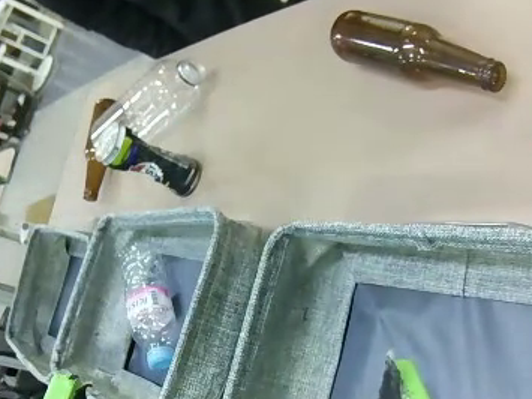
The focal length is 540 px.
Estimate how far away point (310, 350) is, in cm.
46.2
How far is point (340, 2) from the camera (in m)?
0.590
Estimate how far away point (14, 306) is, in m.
0.950
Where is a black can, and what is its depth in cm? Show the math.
Position in the image: (119, 149)
Edges: (95, 136), (197, 184)
Size in pixels = √((197 - 95)² + (184 - 136)²) = 113 px
Real size ≈ 14.8 cm
Distance from the camera = focal length · real size / size in pixels = 540 · 14.8 / 113 = 70.7 cm
